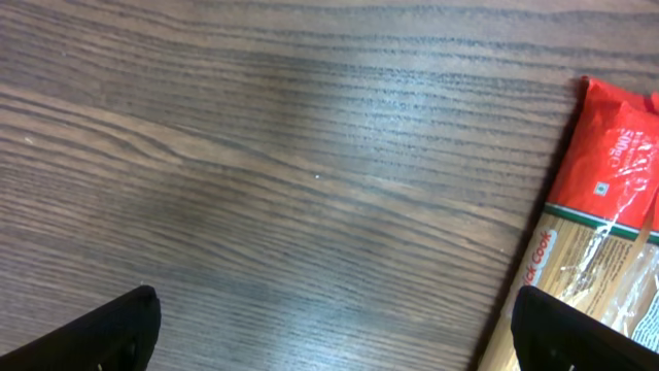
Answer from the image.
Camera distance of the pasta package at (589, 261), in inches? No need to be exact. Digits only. 7
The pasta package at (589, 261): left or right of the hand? right
